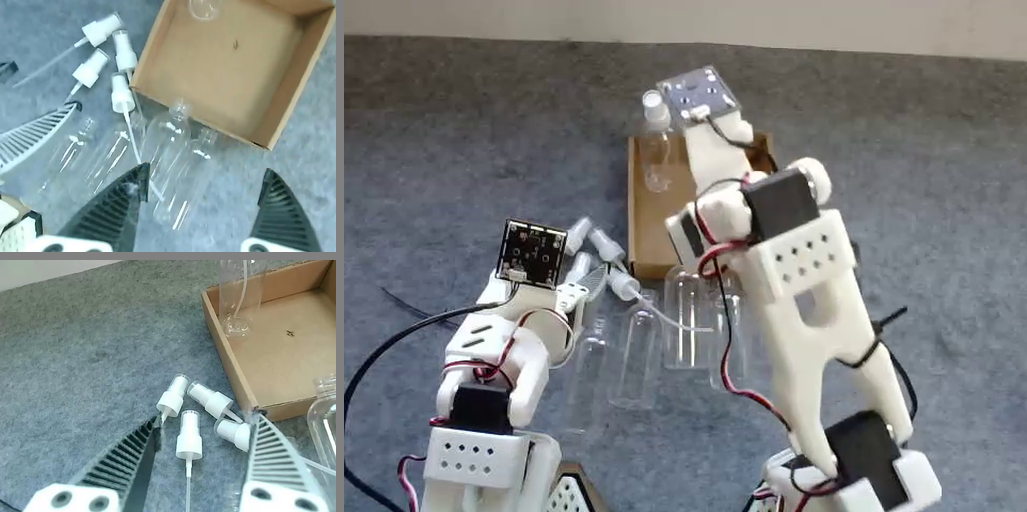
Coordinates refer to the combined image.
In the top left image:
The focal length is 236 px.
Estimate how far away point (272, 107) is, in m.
0.25
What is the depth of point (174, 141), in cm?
27.1
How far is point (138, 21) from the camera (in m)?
0.26
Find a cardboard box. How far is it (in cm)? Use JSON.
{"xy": [236, 79], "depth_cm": 26.4}
